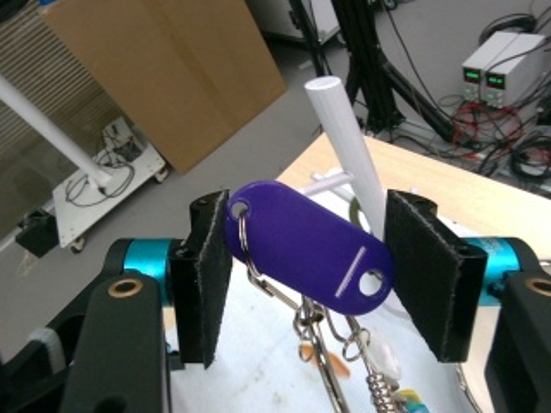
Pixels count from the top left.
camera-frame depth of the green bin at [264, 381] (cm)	not in frame
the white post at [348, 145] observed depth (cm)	22.5
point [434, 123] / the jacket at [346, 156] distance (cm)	can't see any jacket
